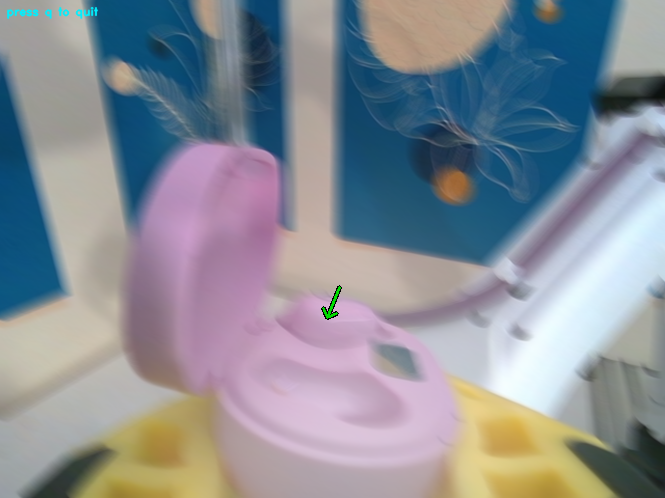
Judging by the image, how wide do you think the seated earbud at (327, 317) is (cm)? about 1.1 cm
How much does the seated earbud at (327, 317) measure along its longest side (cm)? about 2.1 cm
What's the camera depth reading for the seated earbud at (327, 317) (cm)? about 8.3 cm
